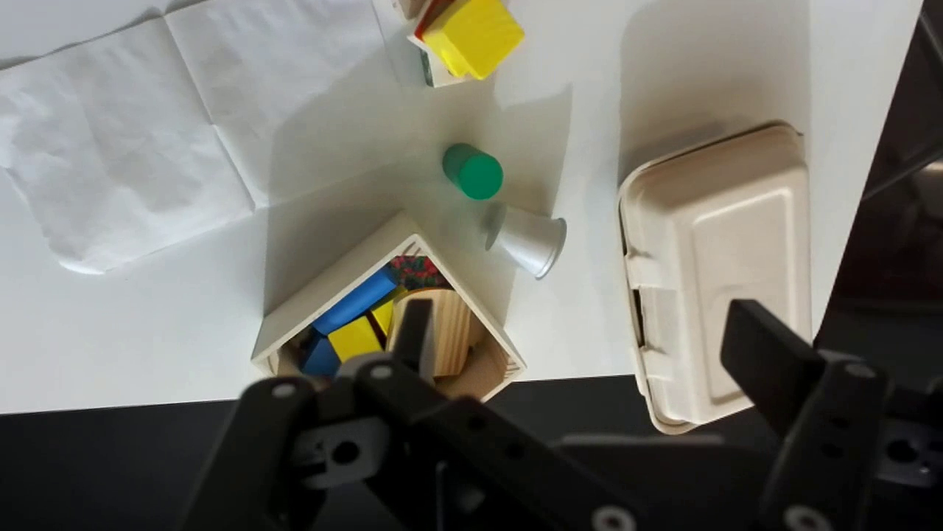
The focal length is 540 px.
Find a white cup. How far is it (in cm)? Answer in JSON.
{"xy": [525, 234], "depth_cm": 37.7}
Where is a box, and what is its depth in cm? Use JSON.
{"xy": [715, 200], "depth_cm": 36.1}
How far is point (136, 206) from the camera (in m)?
0.34
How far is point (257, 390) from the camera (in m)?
0.11
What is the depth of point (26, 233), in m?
0.34
